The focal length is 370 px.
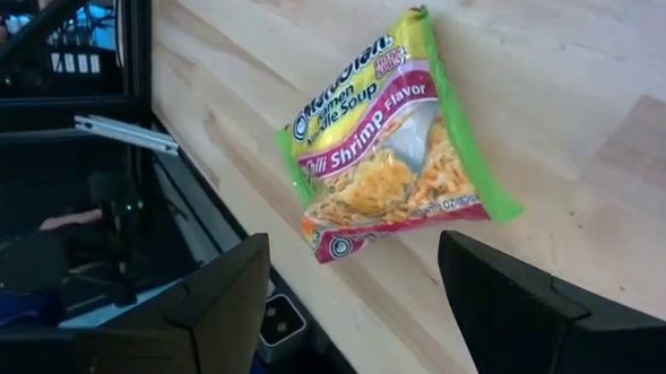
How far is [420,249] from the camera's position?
237 millimetres

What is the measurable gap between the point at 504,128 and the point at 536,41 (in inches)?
1.61

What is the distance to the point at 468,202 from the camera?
0.160 meters

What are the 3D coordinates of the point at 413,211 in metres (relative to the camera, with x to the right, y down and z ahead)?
(0.038, 0.012, 0.174)

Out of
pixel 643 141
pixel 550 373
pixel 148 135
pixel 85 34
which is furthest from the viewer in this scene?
pixel 85 34

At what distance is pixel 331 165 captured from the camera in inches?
8.13

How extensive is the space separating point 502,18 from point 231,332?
7.07 inches

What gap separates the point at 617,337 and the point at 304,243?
28.8 centimetres

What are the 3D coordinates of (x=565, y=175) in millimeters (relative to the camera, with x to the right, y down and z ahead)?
(106, -5, 167)

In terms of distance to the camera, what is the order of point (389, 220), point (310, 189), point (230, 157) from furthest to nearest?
point (230, 157) → point (310, 189) → point (389, 220)

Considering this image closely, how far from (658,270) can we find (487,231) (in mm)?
71

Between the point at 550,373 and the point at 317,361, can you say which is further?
the point at 317,361

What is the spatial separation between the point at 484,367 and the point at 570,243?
11.0 cm

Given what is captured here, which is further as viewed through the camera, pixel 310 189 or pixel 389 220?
pixel 310 189

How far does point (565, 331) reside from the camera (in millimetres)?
63

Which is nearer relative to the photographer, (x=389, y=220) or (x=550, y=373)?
(x=550, y=373)

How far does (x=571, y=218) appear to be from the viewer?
169mm

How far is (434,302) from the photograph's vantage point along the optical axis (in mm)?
237

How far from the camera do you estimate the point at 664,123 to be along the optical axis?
140mm

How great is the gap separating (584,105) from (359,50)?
0.137 m

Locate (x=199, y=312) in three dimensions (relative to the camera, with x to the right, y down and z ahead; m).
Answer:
(-0.023, 0.021, 0.062)

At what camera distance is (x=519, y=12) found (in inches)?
6.66

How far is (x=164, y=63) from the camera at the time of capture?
510mm
